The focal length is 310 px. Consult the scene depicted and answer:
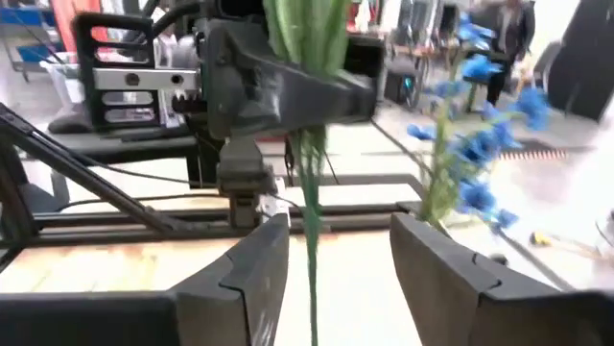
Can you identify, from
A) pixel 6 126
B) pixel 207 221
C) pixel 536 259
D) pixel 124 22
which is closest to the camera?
pixel 124 22

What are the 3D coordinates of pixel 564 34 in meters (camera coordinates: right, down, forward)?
(4.026, -2.231, 4.923)

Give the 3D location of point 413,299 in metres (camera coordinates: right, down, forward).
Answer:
(0.028, 0.035, 0.088)

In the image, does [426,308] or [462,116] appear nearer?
[426,308]

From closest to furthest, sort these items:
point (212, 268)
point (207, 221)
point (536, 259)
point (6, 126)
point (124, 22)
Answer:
point (212, 268) → point (124, 22) → point (6, 126) → point (207, 221) → point (536, 259)

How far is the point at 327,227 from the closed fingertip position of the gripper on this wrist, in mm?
527

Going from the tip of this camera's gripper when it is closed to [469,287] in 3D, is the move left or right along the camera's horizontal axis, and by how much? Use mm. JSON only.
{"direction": "right", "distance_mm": 21}

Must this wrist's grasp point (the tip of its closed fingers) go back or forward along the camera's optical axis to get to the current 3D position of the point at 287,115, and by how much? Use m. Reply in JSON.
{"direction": "forward", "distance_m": 0.042}

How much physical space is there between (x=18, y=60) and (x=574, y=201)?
5764 millimetres

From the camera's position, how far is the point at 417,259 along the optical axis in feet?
0.275

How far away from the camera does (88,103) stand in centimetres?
15.1

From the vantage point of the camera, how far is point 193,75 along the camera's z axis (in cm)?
17.3

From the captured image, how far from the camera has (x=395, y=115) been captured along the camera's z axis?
5339mm

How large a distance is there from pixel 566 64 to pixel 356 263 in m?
6.475

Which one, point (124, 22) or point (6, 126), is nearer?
point (124, 22)

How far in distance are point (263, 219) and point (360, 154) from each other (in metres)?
3.178

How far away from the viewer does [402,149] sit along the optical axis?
3.959 meters

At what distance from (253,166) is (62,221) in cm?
38.0

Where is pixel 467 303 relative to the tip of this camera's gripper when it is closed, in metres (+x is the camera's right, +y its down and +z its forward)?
(0.021, 0.008, -0.047)

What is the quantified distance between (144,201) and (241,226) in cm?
24.9

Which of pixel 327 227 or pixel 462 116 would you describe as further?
pixel 327 227

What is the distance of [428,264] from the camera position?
3.07 inches

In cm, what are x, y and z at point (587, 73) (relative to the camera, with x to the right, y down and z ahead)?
(444.7, -162.3, 498.5)

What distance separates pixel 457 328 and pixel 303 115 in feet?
0.350

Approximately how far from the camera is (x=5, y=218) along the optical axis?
47.8cm

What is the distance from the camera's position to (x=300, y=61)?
0.141 metres

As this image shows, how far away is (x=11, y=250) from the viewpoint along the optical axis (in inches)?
19.86
